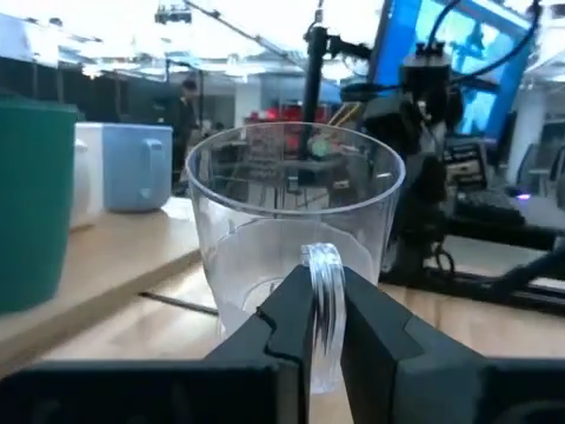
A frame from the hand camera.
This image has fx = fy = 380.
Taking depth into account, what's the distance between the surface at (365, 153) and the surface at (144, 33) (centimetres)?
Answer: Approx. 505.0 centimetres.
Which is closer to where the photo was taken from, the surface at (104, 275) or the surface at (510, 97)?
Answer: The surface at (104, 275).
Which is closer: the surface at (1, 295), the surface at (143, 355)?
Answer: The surface at (1, 295).
What is the depth value of the surface at (365, 153) (centimetres)?
Answer: Approx. 16.8 centimetres.
Say the depth of the surface at (144, 33). [centimetres]
Answer: Approx. 447.2 centimetres.
Compute the depth of the surface at (120, 256) in camera coordinates. [centimetres]
Answer: Approx. 27.2 centimetres.
